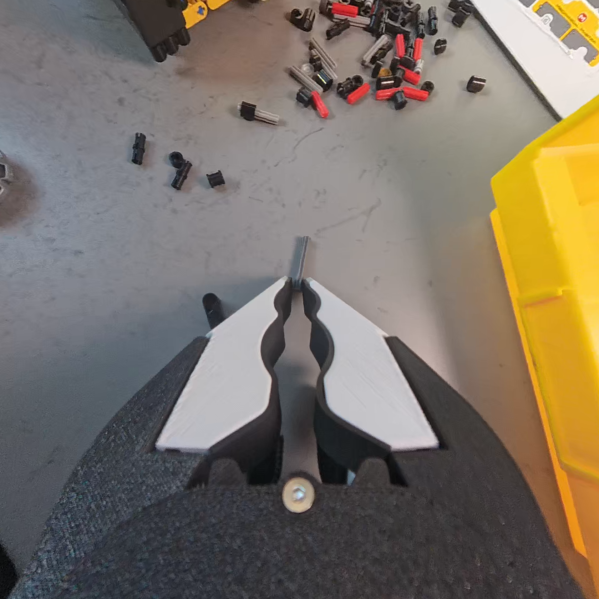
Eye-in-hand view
Need depth of the thin dark grey axle @ (300, 257) from the camera.
0.157 m
Tell me which of the black pin @ (213, 309) and the point at (267, 91) sits nearer to the lens.
the black pin @ (213, 309)
Looking at this photo, what's the depth of the point at (394, 478)?
0.059 m
At what distance from the camera does the point at (570, 26) appear?
0.198 m
What's the camera depth reading for the point at (585, 98)?
0.193 m
Quick one: depth of the point at (40, 317)?
0.140 m
